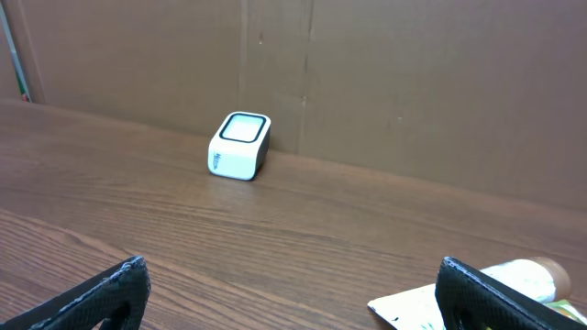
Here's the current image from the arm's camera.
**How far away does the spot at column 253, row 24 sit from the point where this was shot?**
590mm.

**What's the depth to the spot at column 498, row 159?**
That's 546mm.

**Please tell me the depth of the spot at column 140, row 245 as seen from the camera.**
Looks like 362mm.

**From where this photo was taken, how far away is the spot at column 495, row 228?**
Roughly 462mm from the viewpoint.

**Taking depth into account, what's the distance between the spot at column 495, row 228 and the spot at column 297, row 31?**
Just about 482mm.

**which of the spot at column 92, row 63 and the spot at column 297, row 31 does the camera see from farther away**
The spot at column 92, row 63 is further.

